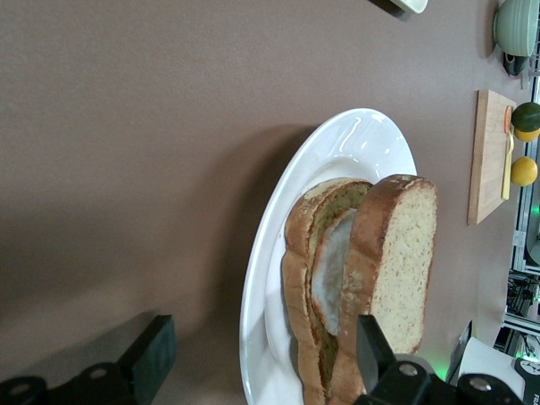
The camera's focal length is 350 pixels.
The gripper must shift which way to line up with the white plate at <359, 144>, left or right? right
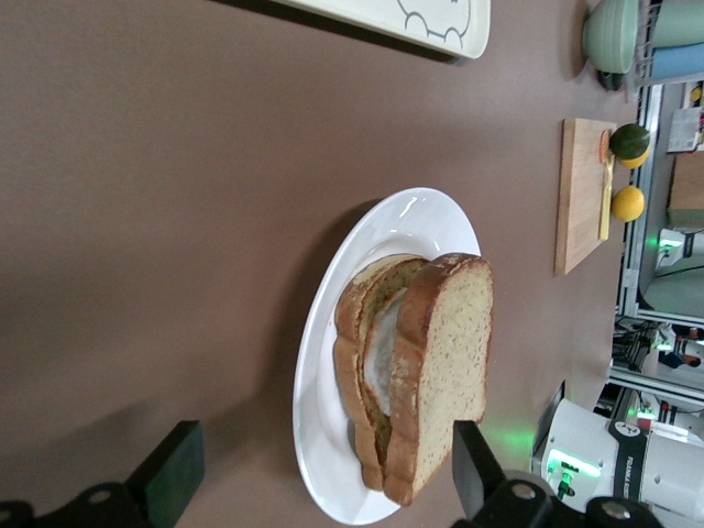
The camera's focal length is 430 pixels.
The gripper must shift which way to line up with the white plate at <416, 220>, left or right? right
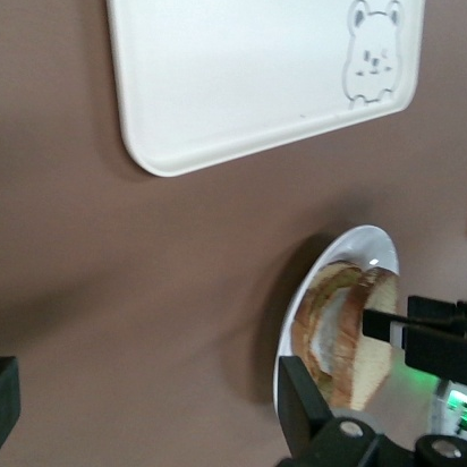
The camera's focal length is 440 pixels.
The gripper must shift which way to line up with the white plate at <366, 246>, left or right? right
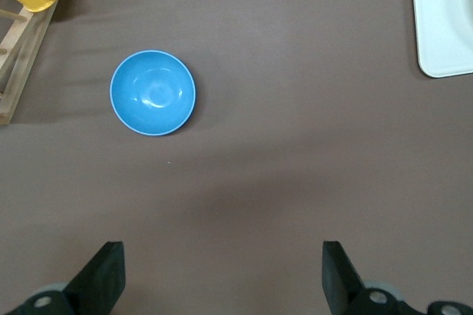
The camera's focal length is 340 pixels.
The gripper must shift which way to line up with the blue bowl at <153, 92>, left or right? left
